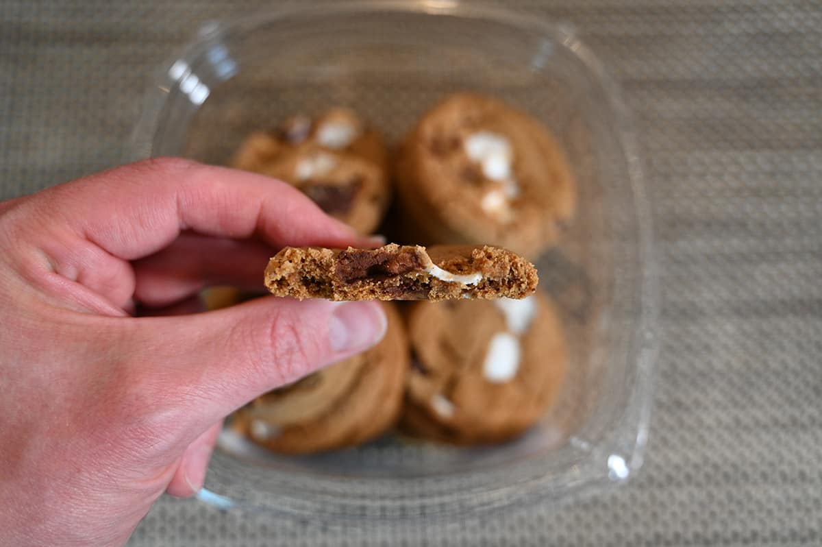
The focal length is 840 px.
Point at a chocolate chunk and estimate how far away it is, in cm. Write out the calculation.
Location: (375, 264)
Opposite edges: (336, 266), (420, 262)
Size in pixels = sqrt((420 - 336)**2 + (266 - 262)**2) = 84 px
Actual size ~ 2.1 cm
Depth = focal length * actual size / size in pixels = 840 * 2.1 / 84 = 21.0 cm
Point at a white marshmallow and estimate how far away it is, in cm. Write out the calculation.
Location: (451, 276)
Opposite edges: (425, 270), (480, 280)
Size in pixels = sqrt((480 - 425)**2 + (280 - 270)**2) = 56 px
Actual size ~ 1.4 cm
Depth = focal length * actual size / size in pixels = 840 * 1.4 / 56 = 21.0 cm
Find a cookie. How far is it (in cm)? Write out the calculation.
Location: (401, 273)
Opposite edges: (266, 273), (534, 273)
Size in pixels = 534 - 266 = 268 px
Actual size ~ 6.8 cm
Depth = focal length * actual size / size in pixels = 840 * 6.8 / 268 = 21.3 cm
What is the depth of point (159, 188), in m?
0.258
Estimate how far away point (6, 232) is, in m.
0.238
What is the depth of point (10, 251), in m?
0.236
